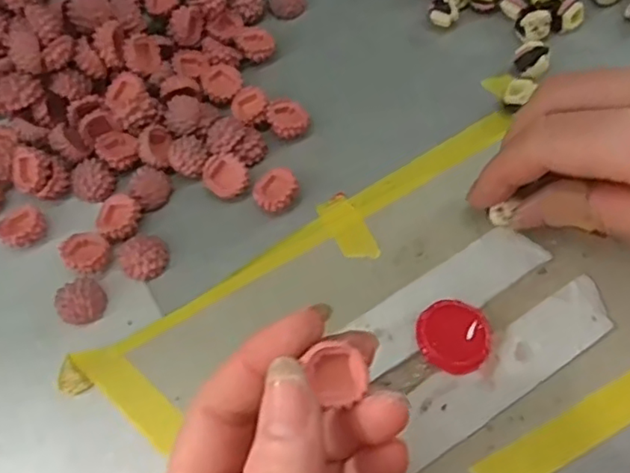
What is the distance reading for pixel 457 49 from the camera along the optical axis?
0.308m

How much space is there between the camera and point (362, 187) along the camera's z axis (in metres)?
0.273

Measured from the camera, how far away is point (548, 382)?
22.8 cm

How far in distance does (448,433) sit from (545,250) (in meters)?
0.089

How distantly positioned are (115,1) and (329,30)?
11.1 centimetres

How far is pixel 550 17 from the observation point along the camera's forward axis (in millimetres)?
301

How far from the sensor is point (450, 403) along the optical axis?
22.4 cm

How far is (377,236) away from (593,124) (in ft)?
0.309

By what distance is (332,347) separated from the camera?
172 millimetres

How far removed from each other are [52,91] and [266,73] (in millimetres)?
105

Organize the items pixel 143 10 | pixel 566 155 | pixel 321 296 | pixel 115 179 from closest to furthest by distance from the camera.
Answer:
pixel 566 155
pixel 321 296
pixel 115 179
pixel 143 10

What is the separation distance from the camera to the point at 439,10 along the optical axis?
30.8 cm

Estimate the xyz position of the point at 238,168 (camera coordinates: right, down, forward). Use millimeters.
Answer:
(-34, -30, 266)

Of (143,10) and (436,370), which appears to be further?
(143,10)

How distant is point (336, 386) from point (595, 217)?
0.126 meters

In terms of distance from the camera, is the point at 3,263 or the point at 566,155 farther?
the point at 3,263

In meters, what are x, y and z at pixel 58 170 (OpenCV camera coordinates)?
(-0.116, -0.030, 0.265)

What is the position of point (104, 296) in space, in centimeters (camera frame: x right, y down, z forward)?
(-8.9, 2.5, 24.7)

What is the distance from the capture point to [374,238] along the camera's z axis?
25.8 centimetres

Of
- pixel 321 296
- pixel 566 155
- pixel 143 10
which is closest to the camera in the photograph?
pixel 566 155

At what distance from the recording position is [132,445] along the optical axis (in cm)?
22.4

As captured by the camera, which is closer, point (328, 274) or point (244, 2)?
point (328, 274)

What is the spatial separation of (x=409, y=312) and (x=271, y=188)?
81 millimetres
